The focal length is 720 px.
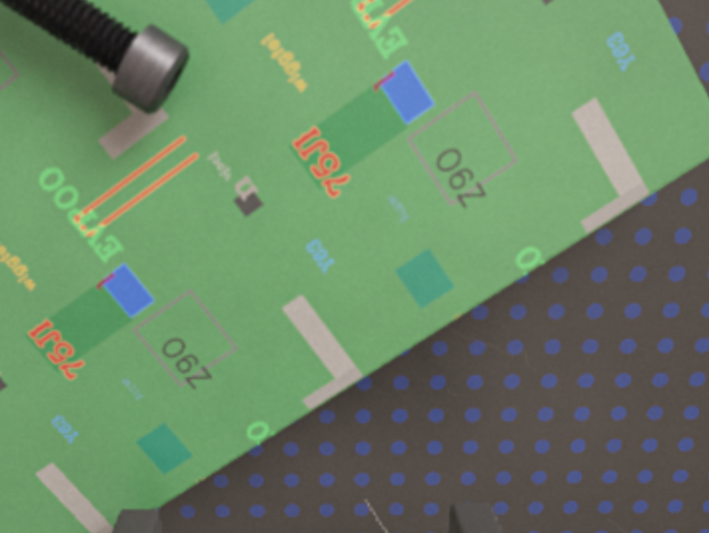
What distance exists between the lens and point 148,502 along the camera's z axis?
140 mm

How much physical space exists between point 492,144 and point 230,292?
0.173ft

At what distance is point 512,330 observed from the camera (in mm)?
156

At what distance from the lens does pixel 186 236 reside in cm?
12.5

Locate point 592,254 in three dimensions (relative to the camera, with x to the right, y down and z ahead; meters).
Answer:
(0.049, -0.002, 0.152)

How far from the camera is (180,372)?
133 millimetres

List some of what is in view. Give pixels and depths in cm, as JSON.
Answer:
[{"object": "book", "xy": [196, 242], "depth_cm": 12.6}, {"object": "bolt", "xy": [66, 16], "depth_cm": 10.5}]

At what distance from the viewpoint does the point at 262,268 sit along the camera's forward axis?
0.128 meters

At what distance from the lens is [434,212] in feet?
0.419

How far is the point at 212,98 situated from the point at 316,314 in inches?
1.67

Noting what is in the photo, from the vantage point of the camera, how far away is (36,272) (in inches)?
4.92

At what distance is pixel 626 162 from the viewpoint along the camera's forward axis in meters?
0.128

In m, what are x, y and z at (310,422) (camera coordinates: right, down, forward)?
(-0.010, 0.035, 0.159)
